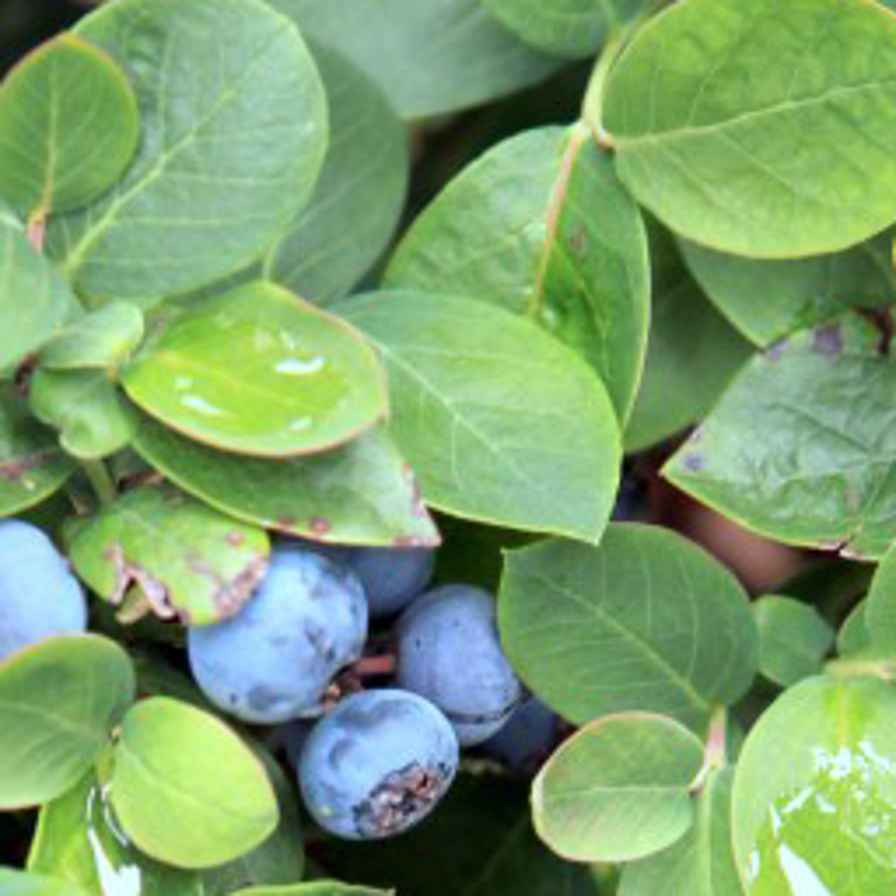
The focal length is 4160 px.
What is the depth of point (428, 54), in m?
0.384
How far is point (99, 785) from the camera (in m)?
0.327
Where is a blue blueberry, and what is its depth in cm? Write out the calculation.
Pixel: (281, 638)
Edges: (218, 705), (348, 572)
Apparent span = √((348 − 218)² + (705 − 572)²) = 186 px
Physical span ≈ 1.5 cm
Depth = focal length × physical span / apparent span = 4160 × 1.5 / 186 = 33.5 cm
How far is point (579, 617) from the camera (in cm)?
34.6
